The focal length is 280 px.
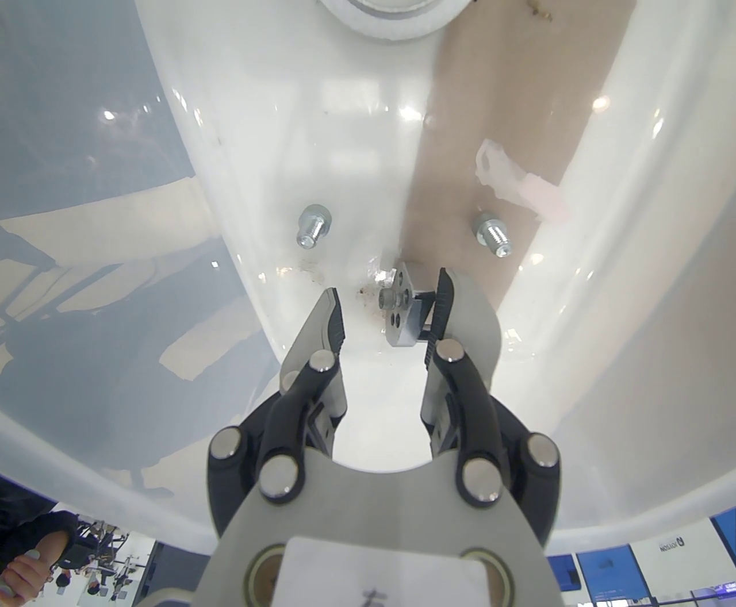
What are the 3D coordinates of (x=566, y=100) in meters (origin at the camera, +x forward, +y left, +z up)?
(0.091, -0.065, 0.066)

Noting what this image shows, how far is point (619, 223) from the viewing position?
122 millimetres

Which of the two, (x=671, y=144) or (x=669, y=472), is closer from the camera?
(x=671, y=144)

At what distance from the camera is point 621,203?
115 mm

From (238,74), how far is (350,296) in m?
0.10

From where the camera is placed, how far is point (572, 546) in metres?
0.12

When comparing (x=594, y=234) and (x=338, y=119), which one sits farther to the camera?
(x=594, y=234)

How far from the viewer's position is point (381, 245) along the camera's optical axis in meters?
0.13

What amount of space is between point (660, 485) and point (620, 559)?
4.48 metres

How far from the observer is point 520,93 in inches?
3.52

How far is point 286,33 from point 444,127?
5.8 centimetres

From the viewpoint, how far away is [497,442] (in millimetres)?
65

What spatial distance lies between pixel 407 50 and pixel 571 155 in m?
0.07

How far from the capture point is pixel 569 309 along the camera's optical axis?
15.7cm

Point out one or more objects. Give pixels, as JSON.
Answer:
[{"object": "small metal block", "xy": [398, 311]}]

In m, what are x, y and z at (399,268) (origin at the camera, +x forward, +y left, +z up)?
(0.133, -0.012, 0.011)

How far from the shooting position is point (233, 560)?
0.05 metres

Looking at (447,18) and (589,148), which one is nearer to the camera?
(447,18)
